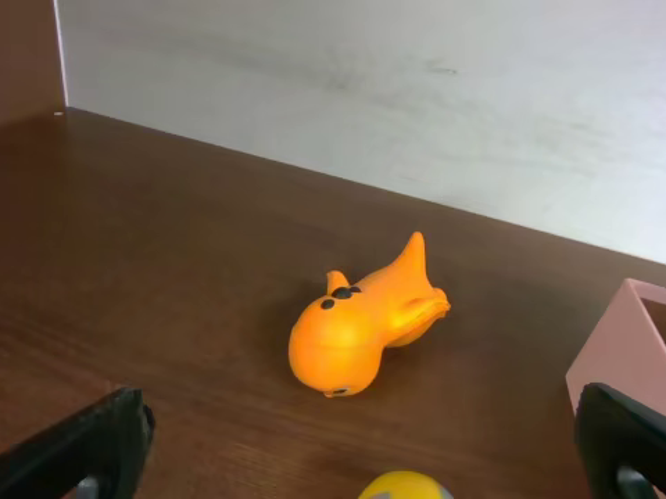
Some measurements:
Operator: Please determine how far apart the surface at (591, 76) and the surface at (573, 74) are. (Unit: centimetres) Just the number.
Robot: 2.1
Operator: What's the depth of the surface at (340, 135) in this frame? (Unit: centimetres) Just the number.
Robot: 61.4
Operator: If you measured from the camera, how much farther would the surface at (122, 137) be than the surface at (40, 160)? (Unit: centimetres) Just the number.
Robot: 9.0
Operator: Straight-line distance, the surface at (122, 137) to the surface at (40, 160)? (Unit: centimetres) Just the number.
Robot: 11.4
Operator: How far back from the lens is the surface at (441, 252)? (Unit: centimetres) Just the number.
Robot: 50.3
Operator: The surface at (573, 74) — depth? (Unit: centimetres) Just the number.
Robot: 50.7
